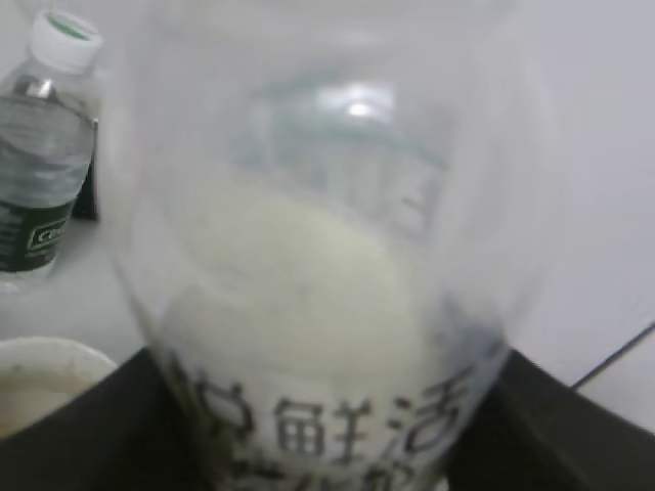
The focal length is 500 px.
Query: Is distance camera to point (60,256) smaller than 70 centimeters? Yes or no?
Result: Yes
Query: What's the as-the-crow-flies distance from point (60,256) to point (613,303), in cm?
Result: 36.9 centimeters
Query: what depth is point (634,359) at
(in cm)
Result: 30.6 centimeters
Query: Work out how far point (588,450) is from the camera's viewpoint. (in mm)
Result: 62 millimeters
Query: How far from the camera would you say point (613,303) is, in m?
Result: 0.305 meters
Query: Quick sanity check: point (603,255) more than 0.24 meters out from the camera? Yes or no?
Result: Yes
